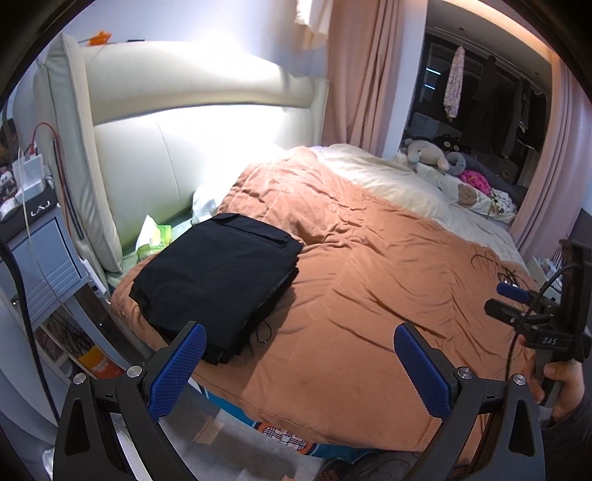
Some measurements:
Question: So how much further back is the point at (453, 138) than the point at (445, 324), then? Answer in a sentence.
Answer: The depth offset of the point at (453, 138) relative to the point at (445, 324) is 114.2cm.

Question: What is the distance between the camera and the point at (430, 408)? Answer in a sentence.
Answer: In camera coordinates, the point at (430, 408) has a depth of 6.3cm.

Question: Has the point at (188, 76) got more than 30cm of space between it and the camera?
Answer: yes

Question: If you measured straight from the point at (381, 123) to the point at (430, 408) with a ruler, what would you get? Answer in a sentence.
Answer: Measured point to point, the point at (381, 123) and the point at (430, 408) are 180.7cm apart.

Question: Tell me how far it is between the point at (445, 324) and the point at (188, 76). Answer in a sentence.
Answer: From the point at (445, 324) to the point at (188, 76) it is 112.2cm.

